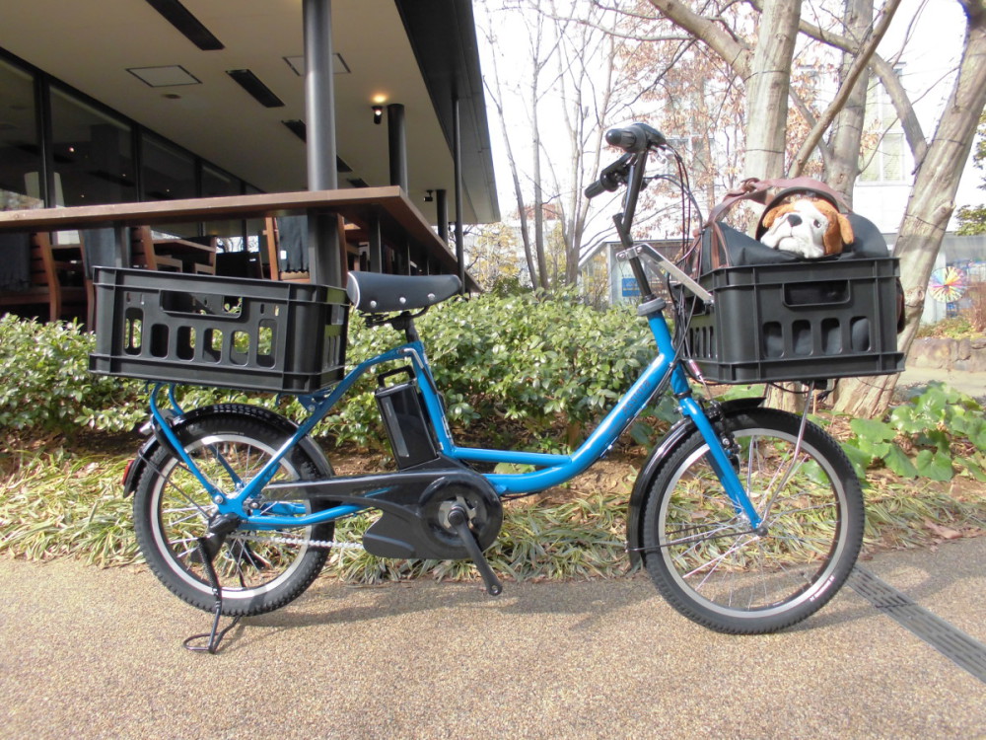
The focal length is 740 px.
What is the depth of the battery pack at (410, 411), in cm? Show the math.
Edges: (388, 370), (420, 464)
Physical span ≈ 22.3 cm
Span in the image = √((420 − 388)² + (464 − 370)²) = 99 px
Distance = focal length × physical span ÷ span in the image = 740 × 22.3 ÷ 99 = 166.7 cm
